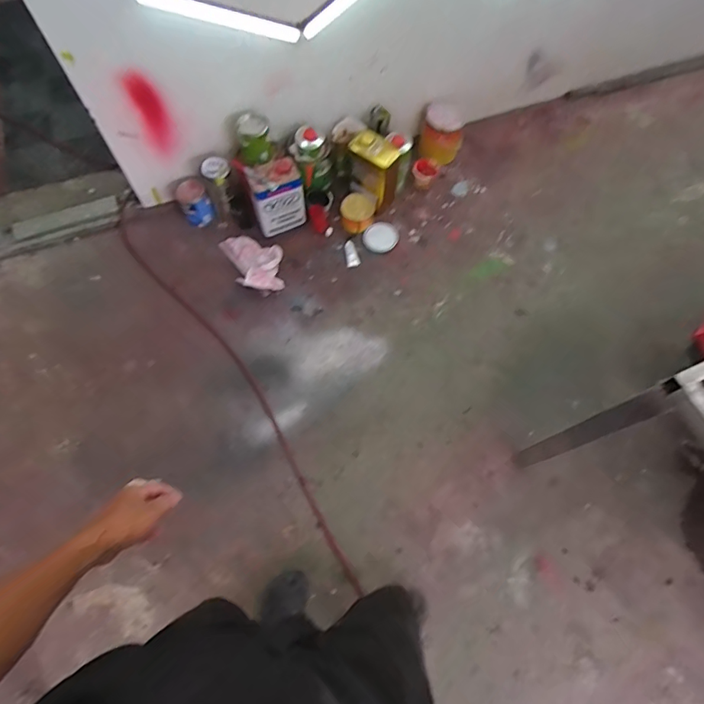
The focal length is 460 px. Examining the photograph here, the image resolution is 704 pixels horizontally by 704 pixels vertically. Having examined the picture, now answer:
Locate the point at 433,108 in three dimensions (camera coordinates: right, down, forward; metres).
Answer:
(0.318, -0.951, 1.794)

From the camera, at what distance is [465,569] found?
1.294 m

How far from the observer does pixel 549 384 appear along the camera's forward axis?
67.59 inches

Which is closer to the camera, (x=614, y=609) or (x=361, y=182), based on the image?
(x=614, y=609)

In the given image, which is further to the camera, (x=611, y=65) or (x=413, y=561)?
(x=611, y=65)

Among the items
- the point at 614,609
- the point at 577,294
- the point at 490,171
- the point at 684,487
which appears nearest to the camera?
the point at 614,609

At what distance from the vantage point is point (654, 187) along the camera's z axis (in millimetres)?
1894

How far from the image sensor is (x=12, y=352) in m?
1.625

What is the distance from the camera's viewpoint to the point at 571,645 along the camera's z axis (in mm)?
1243

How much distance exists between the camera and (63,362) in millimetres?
1571

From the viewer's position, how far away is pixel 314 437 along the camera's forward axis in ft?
4.875

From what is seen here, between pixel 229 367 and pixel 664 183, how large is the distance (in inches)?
75.15

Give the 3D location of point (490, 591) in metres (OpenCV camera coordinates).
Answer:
(0.387, 0.672, 1.286)

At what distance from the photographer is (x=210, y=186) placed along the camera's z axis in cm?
160.6

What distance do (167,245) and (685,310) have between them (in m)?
1.852

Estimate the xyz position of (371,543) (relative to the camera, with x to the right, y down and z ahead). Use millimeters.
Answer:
(56, 555, 1328)

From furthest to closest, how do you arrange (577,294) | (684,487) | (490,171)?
(490,171) > (577,294) > (684,487)

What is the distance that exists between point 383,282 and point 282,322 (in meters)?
0.393

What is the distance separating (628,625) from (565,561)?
21.4cm

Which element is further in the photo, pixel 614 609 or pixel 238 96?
pixel 238 96

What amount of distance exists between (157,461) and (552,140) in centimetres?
202.0

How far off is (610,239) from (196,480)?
1.707 m

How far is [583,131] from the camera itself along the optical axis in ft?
6.734
